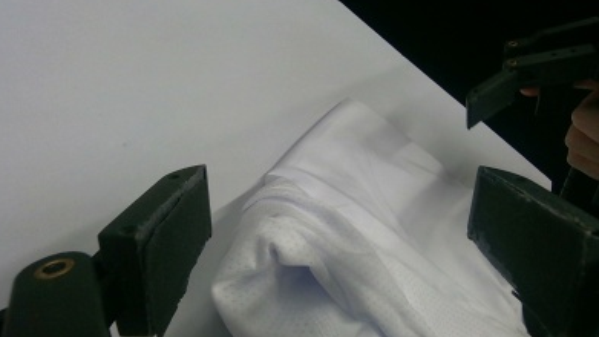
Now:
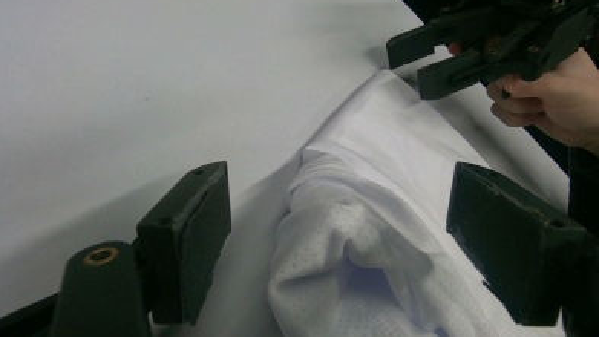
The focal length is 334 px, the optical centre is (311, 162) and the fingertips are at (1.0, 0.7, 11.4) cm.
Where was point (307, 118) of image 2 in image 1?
[271, 148]
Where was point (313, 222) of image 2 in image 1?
[246, 232]
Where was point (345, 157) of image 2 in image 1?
[300, 179]
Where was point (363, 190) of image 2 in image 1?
[303, 205]
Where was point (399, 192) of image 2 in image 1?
[352, 205]
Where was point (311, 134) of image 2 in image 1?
[275, 161]
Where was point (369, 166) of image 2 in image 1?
[325, 185]
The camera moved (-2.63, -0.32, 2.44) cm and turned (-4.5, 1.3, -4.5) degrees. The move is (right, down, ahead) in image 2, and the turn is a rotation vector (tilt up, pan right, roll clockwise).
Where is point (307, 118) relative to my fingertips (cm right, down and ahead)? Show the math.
Same point in image 1: (271, 148)
Lens distortion: small
With the camera's turn undone = (271, 148) rotated by (4.5, -1.3, 4.5) degrees = (265, 118)
Disparity in x = 265 − 307 = -42 px
Pixels from centre = 265 − 311 = -46 px
Depth = (focal length × move right − pixels from centre × move ahead) / disparity = (334 × (-2.63) − (-46) × 2.44) / (-42) = (-878.42 − (-112.24)) / (-42) = -766.18 / (-42) = 18.2 cm
Right of the camera = (x − centre x) × depth / focal length = (307 − 311) × 18.2 / 334 = -0.2 cm
Down from the camera = (y − centre y) × depth / focal length = (118 − 162) × 18.2 / 334 = -2.4 cm
From the fingertips = (right, down, depth) − fingertips = (-0.2, -2.4, 18.2) − (1.0, 0.7, 11.4) = (-1.2, -3.1, 6.8) cm
If I closed now, would that point be between the fingertips? no
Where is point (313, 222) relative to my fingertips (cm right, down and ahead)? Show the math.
Same point in image 1: (246, 232)
Lens distortion: small
With the camera's turn undone = (246, 232) rotated by (4.5, -1.3, 4.5) degrees = (235, 200)
Disparity in x = 235 − 313 = -78 px
Pixels from centre = 235 − 311 = -76 px
Depth = (focal length × move right − pixels from centre × move ahead) / disparity = (334 × (-2.63) − (-76) × 2.44) / (-78) = (-878.42 − (-185.44)) / (-78) = -692.98 / (-78) = 8.9 cm
Right of the camera = (x − centre x) × depth / focal length = (313 − 311) × 8.9 / 334 = 0.1 cm
Down from the camera = (y − centre y) × depth / focal length = (222 − 162) × 8.9 / 334 = 1.6 cm
From the fingertips = (right, down, depth) − fingertips = (0.1, 1.6, 8.9) − (1.0, 0.7, 11.4) = (-0.9, 0.9, -2.5) cm
If I closed now, would that point be between the fingertips? maybe
